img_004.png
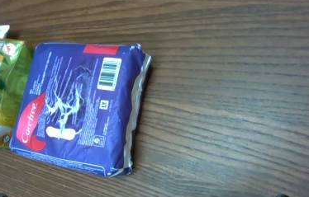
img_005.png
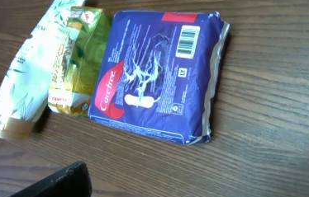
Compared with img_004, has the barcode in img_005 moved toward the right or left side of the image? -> right
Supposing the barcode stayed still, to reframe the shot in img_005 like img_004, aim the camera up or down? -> up
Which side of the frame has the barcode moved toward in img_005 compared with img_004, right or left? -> right
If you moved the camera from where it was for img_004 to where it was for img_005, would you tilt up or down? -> down
